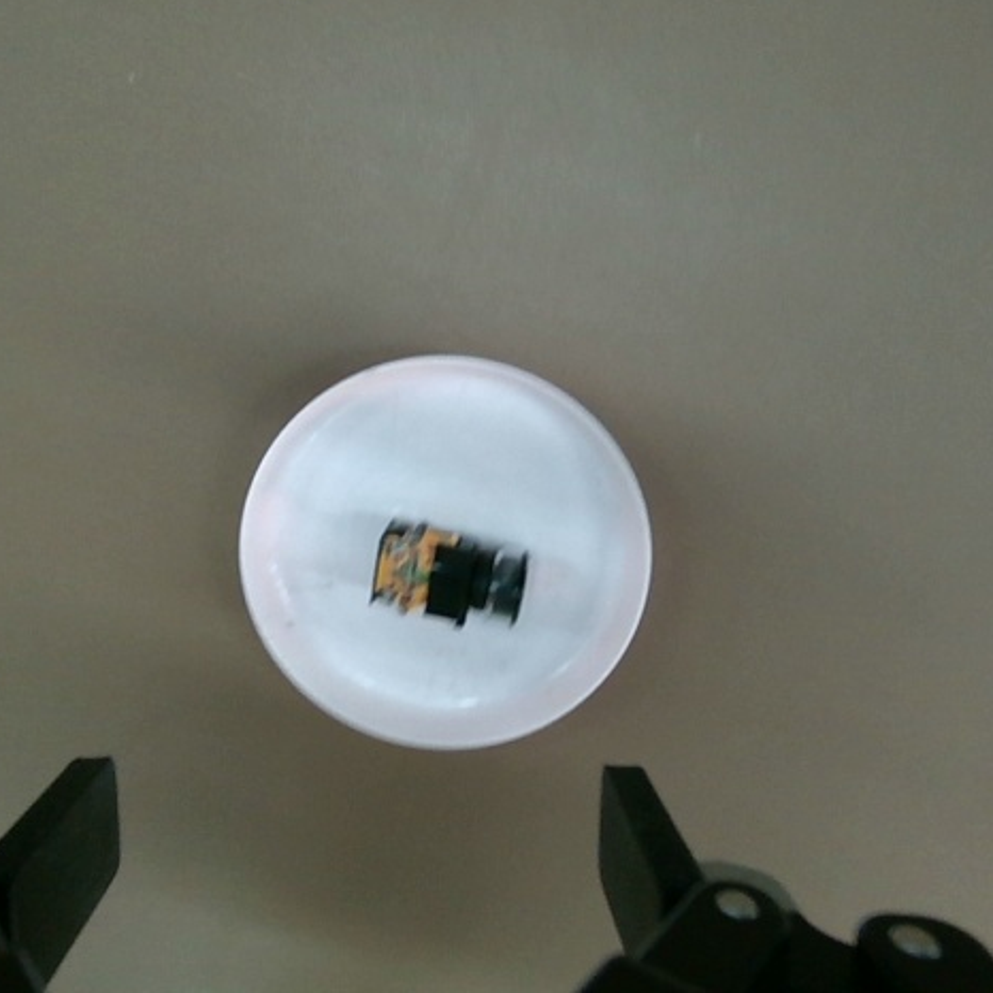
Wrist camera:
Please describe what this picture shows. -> A small black and orange component lies on a round, pale plate on a plain brownish-grey surface, with the dark jaws of a gripper visible at the bottom corners.
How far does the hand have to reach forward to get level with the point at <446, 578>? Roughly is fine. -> Approximately 20 centimeters
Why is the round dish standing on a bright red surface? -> The surface beneath the dish is not bright red but a plain brownish grey.
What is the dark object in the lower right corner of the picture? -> It is part of a black gripper, including one of its jaws.
